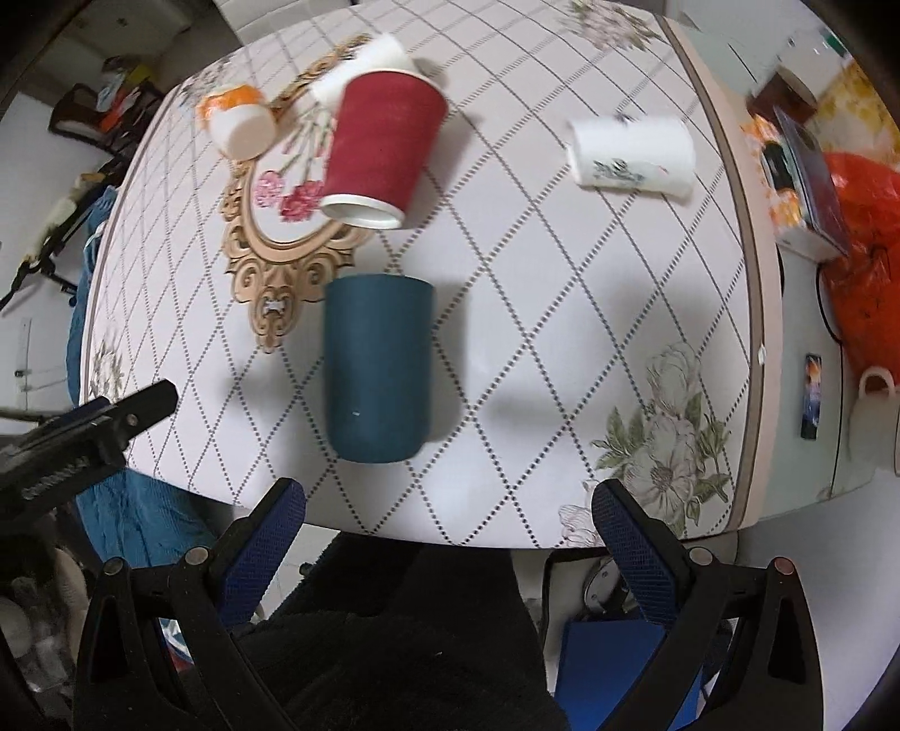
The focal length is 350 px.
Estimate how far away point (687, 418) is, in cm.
22.1
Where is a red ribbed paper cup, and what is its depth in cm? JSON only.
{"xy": [383, 149], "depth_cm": 18.9}
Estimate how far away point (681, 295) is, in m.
0.222
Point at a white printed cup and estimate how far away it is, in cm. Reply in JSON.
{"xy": [633, 155], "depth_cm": 17.6}
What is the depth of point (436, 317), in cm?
24.7
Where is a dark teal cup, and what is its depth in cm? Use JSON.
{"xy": [378, 371], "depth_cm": 18.6}
